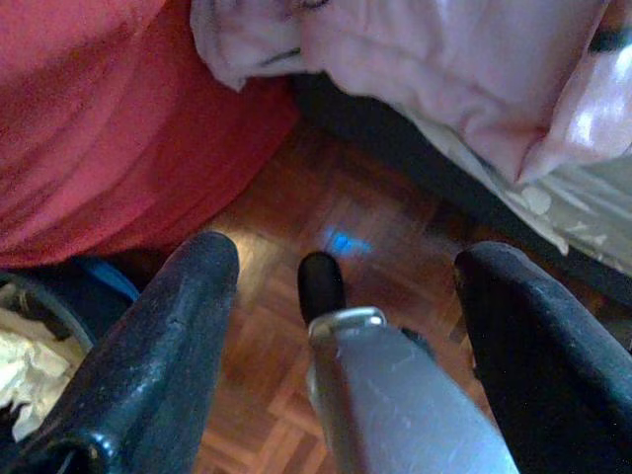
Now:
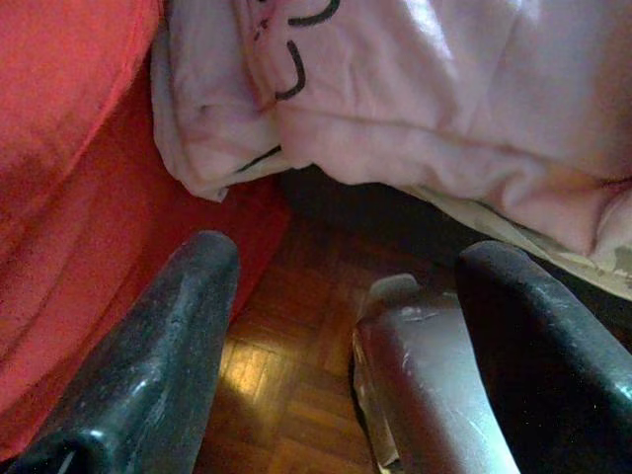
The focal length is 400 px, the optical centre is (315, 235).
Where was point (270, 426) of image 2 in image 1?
[249, 295]
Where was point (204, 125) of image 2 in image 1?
[238, 18]
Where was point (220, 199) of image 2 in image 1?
[238, 89]
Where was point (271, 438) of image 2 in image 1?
[248, 305]
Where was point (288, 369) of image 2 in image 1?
[273, 252]
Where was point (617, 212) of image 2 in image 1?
[538, 151]
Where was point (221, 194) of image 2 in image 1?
[240, 84]
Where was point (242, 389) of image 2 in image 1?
hidden
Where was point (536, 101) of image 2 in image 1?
[502, 52]
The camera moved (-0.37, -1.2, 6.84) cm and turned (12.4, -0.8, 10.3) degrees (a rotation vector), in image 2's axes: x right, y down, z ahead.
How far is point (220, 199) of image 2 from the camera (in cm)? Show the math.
Match in image 1: (238, 89)
Lens distortion: small
With the camera's turn undone = (238, 89) rotated by (-12.4, 0.8, -10.3) degrees = (231, 196)
Shift in x = 231 - 220 = 11 px
Pixels from centre = 231 - 315 = -84 px
Depth = (focal length * move right - pixels from centre * move ahead) / shift = (400 * (-0.37) - (-84) * 6.84) / 11 = (-148 - (-574.56)) / 11 = 426.56 / 11 = 38.8 cm
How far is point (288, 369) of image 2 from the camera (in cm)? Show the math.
Match in image 1: (273, 252)
Lens distortion: small
With the camera's turn undone = (273, 252) rotated by (-12.4, 0.8, -10.3) degrees = (289, 347)
Shift in y = 347 - 369 = -22 px
Pixels from centre = 347 - 235 = 112 px
Depth = (focal length * move down - pixels from centre * move ahead) / shift = (400 * (-1.2) - 112 * 6.84) / (-22) = (-480 - 766.08) / (-22) = -1246.08 / (-22) = 56.6 cm
